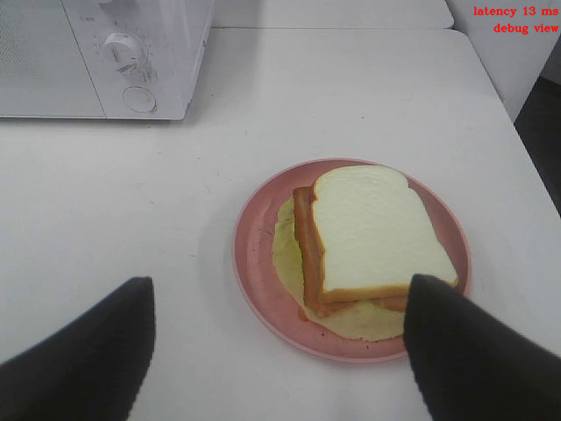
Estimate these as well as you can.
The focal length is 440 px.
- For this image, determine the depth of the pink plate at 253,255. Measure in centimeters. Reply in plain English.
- The distance between the lens and the pink plate at 253,255 is 39.9 cm.
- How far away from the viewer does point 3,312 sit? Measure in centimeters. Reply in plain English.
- The estimated depth of point 3,312 from the camera is 37.5 cm.
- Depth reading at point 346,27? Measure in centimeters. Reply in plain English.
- From where the picture was taken, point 346,27 is about 70.0 cm away.
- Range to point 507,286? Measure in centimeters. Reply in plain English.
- The estimated depth of point 507,286 from the camera is 39.2 cm.
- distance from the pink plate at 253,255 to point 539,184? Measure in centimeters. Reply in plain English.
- distance from the pink plate at 253,255 to point 539,184 is roughly 31.9 cm
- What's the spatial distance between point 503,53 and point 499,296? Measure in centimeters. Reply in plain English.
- Point 499,296 lies at a distance from point 503,53 of about 35.0 cm.
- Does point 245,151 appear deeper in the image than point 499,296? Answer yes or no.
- yes
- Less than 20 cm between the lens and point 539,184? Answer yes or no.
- no
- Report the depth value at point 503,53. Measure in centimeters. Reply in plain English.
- The scene depth at point 503,53 is 58.0 cm.
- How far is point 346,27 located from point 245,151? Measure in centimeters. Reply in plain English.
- A straight line from point 346,27 to point 245,151 would be 32.2 cm long.
